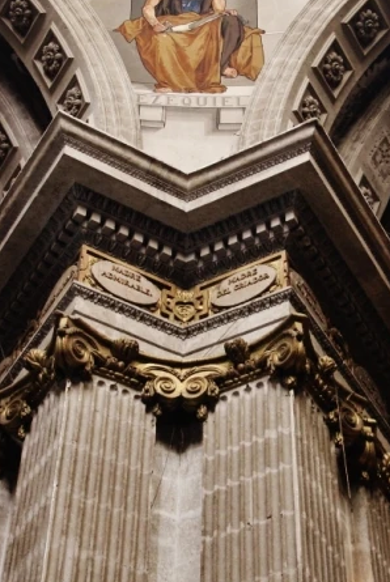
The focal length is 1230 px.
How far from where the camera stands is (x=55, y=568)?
23.6 feet

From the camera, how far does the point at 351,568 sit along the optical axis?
27.4 ft

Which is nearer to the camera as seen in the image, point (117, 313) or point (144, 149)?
point (117, 313)

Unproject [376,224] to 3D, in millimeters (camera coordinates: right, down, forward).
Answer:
(1431, -527, 9694)

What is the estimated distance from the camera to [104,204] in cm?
924

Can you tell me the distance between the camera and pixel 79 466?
7.69 m

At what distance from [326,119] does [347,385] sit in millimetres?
3136

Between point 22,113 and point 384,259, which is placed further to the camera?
point 22,113

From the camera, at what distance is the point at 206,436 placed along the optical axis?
8258mm

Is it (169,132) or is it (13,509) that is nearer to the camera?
(13,509)

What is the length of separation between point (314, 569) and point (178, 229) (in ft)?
9.80

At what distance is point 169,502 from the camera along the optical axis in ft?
26.5

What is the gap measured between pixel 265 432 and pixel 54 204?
8.31ft

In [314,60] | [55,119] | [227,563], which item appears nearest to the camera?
[227,563]

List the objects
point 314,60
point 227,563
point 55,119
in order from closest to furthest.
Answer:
point 227,563, point 55,119, point 314,60

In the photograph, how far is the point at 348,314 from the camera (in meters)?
9.78

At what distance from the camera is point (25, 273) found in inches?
377

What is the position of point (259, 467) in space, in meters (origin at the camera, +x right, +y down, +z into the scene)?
(0.41, 1.12, 7.83)

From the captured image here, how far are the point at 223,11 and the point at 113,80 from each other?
1543 millimetres

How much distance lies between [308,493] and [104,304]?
82.3 inches

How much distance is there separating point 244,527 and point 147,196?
9.01ft

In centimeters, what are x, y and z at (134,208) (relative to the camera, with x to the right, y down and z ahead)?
(-46, -62, 925)

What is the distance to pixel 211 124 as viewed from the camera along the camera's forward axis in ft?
35.6
